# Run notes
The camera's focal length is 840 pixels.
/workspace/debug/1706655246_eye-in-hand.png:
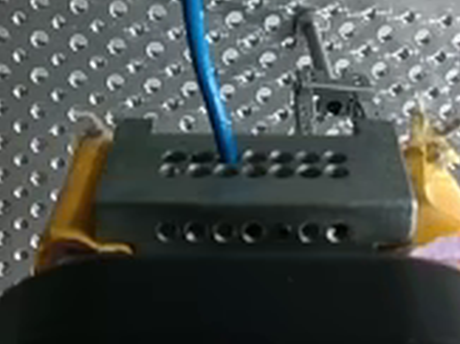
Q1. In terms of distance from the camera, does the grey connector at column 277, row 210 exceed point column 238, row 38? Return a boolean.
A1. false

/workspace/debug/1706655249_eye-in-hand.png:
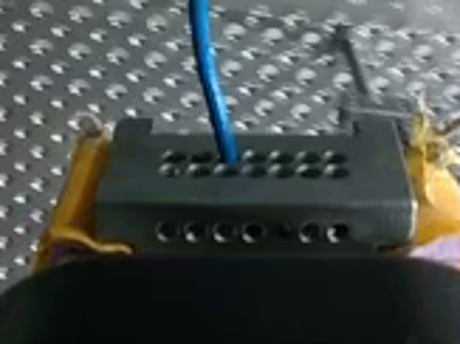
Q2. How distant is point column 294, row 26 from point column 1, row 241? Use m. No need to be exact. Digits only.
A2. 0.21

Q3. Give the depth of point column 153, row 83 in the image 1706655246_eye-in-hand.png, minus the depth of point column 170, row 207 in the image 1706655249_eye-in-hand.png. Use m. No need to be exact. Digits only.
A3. 0.34

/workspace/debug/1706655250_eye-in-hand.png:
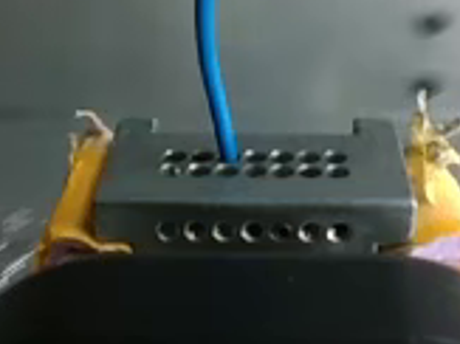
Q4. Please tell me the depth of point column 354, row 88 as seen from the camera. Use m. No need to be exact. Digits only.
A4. 0.41

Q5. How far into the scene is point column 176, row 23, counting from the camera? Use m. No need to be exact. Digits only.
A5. 0.41

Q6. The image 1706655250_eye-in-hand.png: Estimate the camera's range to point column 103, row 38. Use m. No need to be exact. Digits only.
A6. 0.41

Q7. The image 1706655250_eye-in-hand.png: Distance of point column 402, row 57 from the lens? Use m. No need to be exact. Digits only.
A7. 0.40

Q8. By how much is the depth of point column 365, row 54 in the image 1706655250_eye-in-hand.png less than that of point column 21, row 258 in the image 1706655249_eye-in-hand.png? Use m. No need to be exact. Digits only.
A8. 0.09

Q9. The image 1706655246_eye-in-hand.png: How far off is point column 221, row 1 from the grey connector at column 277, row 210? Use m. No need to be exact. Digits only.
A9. 0.33

